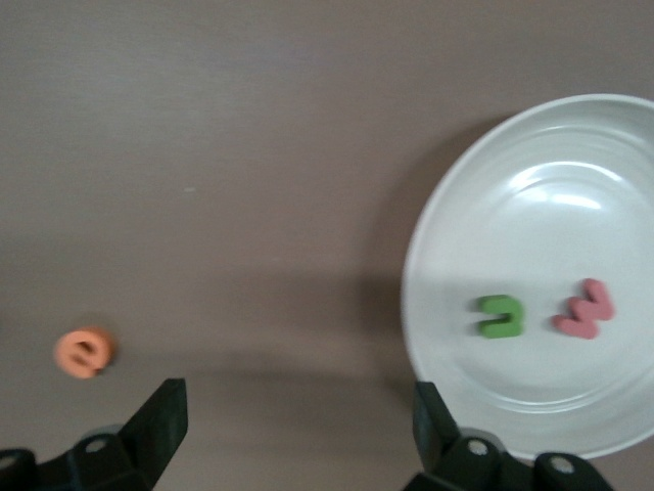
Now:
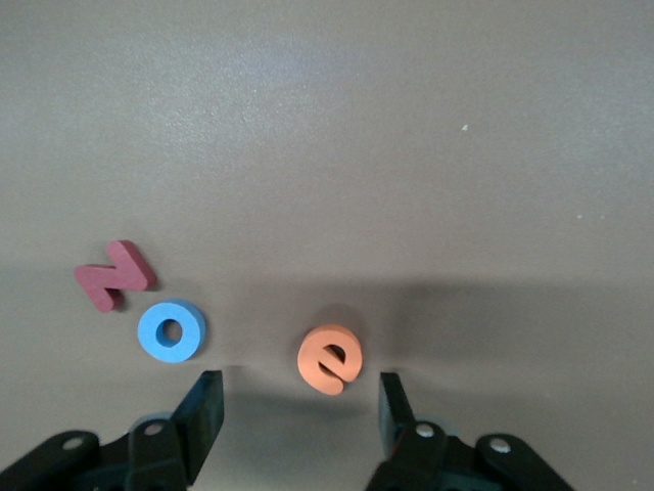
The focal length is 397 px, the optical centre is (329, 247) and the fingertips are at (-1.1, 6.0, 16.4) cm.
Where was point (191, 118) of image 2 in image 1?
out of view
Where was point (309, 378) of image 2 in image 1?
[63, 368]
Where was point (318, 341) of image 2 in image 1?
[69, 339]
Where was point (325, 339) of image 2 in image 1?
[75, 338]
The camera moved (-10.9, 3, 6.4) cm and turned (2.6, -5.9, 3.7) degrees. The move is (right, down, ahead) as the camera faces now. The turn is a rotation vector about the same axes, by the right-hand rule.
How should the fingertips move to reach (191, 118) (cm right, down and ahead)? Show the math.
Match in image 1: out of view, so can't triangulate
Estimated depth ≈ 15.7 cm
Right of the camera = (x - centre x) · depth / focal length = (191 - 329) · 15.7 / 397 = -5.5 cm
Down from the camera = (y - centre y) · depth / focal length = (118 - 247) · 15.7 / 397 = -5.1 cm
From the fingertips = (right, down, depth) - fingertips = (-5.5, -5.1, 15.7) - (-1.1, 6.0, 16.4) = (-4.4, -11.1, -0.7) cm
Between the fingers? no
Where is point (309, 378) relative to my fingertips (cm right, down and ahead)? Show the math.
Match in image 1: (63, 368)
Lens distortion: small
With the camera's turn undone = (63, 368) rotated by (-2.6, 5.9, -3.7) degrees = (123, 395)
Disparity in x = 123 - 309 = -186 px
Pixels from centre = 123 - 329 = -206 px
Depth = (focal length · move right - pixels from centre · move ahead) / disparity = (397 · (-10.9) - (-206) · 6.4) / (-186) = (-4327.3 - (-1318.4)) / (-186) = -3008.9 / (-186) = 16.2 cm
Right of the camera = (x - centre x) · depth / focal length = (309 - 329) · 16.2 / 397 = -0.8 cm
Down from the camera = (y - centre y) · depth / focal length = (378 - 247) · 16.2 / 397 = 5.3 cm
From the fingertips = (right, down, depth) - fingertips = (-0.8, 5.3, 16.2) - (-1.1, 6.0, 16.4) = (0.3, -0.7, -0.2) cm
Between the fingers? yes
